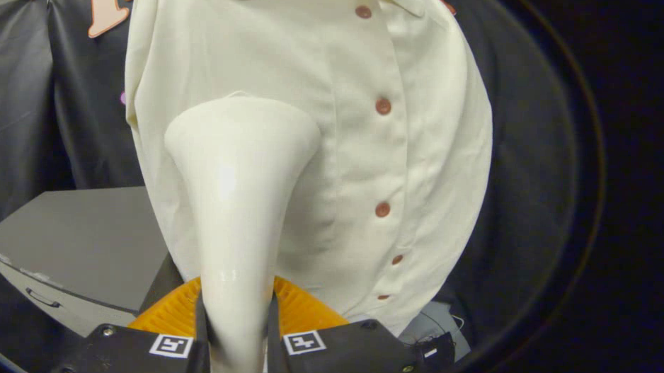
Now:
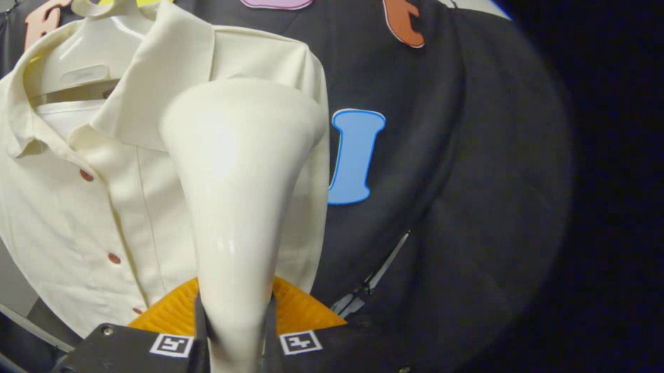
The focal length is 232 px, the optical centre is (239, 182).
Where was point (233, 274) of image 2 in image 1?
moved
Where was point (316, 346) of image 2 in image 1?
on the gripper
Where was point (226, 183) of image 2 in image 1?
moved
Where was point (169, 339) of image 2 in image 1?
on the gripper
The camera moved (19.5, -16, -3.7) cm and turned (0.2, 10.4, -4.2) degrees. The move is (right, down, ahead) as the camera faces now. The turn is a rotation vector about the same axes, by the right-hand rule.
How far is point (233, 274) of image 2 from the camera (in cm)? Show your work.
Match in image 1: it moved, so can't triangulate
Depth ≈ 9.4 cm
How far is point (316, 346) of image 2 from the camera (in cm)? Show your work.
Match in image 1: it moves with the camera, so can't triangulate
Depth ≈ 5.7 cm
